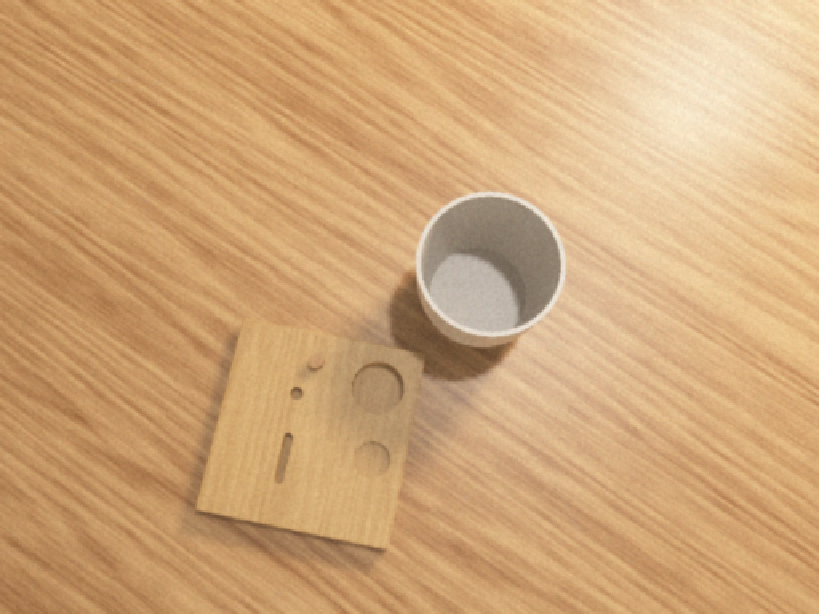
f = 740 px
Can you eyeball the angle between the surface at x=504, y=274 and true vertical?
About 90°.
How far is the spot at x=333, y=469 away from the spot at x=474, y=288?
About 118 mm.
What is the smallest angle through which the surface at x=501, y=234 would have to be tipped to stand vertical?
About 8°.
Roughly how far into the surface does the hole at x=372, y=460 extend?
About 4 mm.
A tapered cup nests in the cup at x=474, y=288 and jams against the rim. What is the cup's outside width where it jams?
About 63 mm.
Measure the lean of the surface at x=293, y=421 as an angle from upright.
About 90°.
